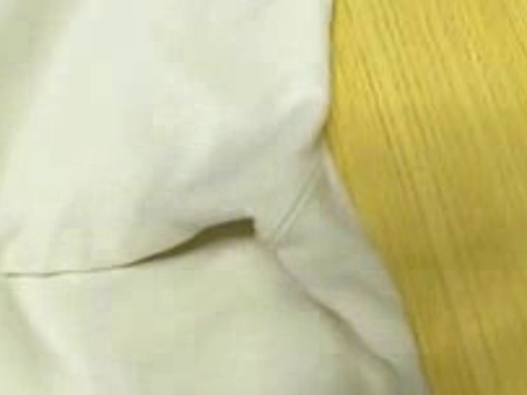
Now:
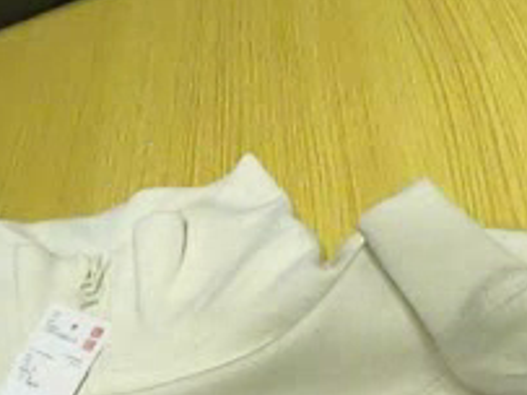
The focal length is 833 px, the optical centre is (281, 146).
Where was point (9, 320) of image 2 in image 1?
out of view
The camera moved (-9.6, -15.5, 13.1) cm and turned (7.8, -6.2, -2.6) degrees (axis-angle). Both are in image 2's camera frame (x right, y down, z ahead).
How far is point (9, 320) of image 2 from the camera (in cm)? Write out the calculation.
In image 1: out of view, so can't triangulate
Depth by eye ≈ 38.0 cm
